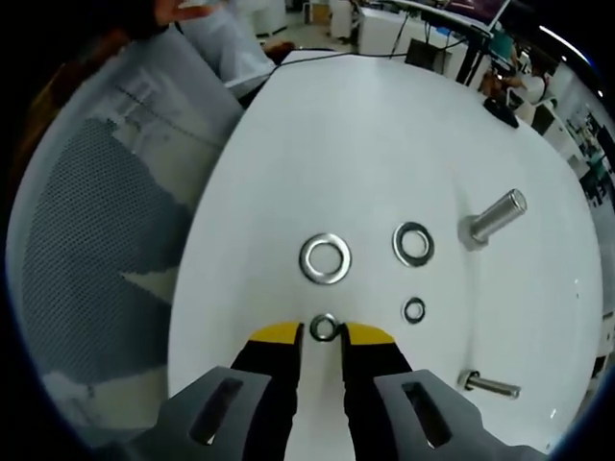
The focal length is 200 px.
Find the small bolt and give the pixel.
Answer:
(490, 387)

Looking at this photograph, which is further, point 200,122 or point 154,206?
point 200,122

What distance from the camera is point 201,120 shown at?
17.6 cm

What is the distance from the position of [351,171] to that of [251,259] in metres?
0.11

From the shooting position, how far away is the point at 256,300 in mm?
128

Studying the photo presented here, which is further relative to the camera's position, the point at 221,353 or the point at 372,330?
the point at 221,353

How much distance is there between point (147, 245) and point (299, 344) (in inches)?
5.88

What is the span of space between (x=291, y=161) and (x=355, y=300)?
124mm

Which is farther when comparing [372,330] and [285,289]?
[285,289]

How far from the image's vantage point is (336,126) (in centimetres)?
18.8

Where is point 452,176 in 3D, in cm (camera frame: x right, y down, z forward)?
(13.8, -5.9, 16.5)

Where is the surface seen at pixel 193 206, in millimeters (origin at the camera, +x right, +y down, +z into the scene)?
(-121, -29, 177)

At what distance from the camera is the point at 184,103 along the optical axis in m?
0.15

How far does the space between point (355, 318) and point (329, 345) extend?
2.4 cm

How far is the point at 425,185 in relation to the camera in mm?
160

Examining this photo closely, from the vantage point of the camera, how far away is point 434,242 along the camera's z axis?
140mm

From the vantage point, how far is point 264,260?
0.14 meters

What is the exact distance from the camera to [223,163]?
173 millimetres
